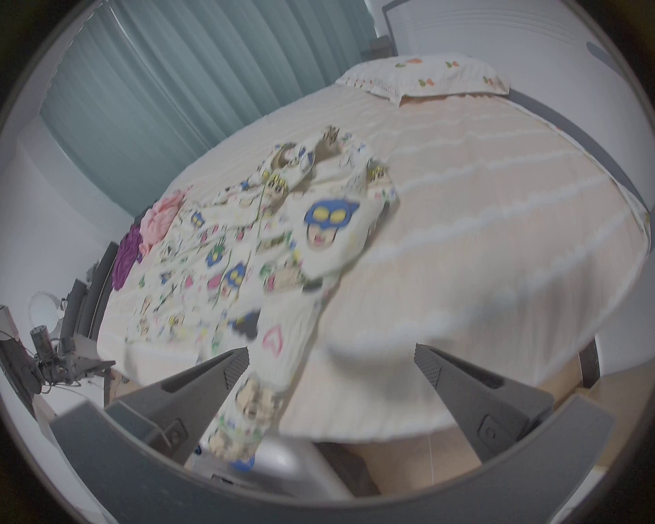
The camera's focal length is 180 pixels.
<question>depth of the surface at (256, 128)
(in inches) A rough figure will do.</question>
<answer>Roughly 29in</answer>
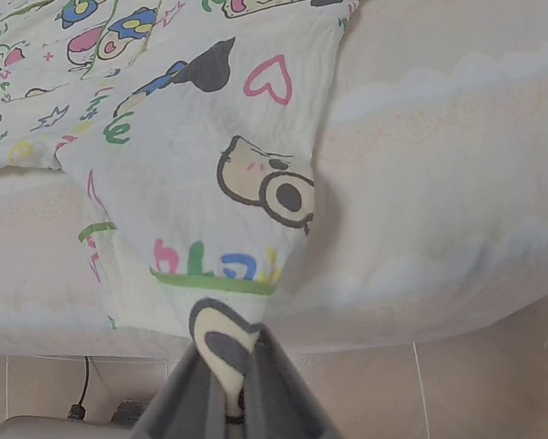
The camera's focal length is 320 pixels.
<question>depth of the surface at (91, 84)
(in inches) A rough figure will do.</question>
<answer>Roughly 6in</answer>
